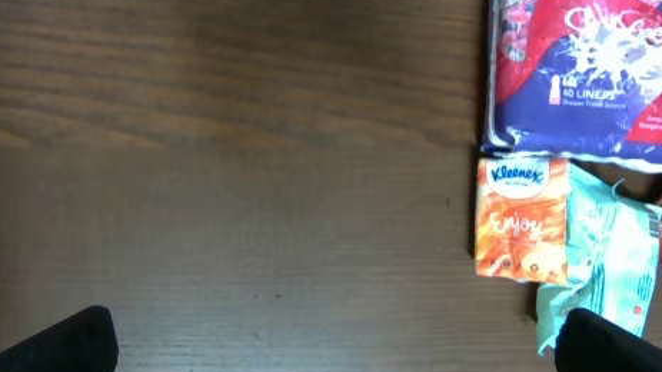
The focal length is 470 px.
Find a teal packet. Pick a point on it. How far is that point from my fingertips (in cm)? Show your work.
Where the fingertips would meet: pixel (329, 334), depth ≈ 9.5 cm
Teal packet: pixel (614, 223), depth ≈ 28.6 cm
Ahead = object depth - fingertip depth = 28.6 - 9.5 = 19.1 cm
Right of the fingertips ≈ 17.4 cm
Down from the fingertips ≈ 0.0 cm
Straight-line distance = sqrt(ahead^2 + right^2 + down^2) = sqrt(19.1^2 + 17.4^2 + 0.0^2) = 25.8 cm
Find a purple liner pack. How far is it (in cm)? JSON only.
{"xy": [595, 66], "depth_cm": 26.4}
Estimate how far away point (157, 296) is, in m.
0.275
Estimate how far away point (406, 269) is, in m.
0.300
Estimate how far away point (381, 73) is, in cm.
30.8
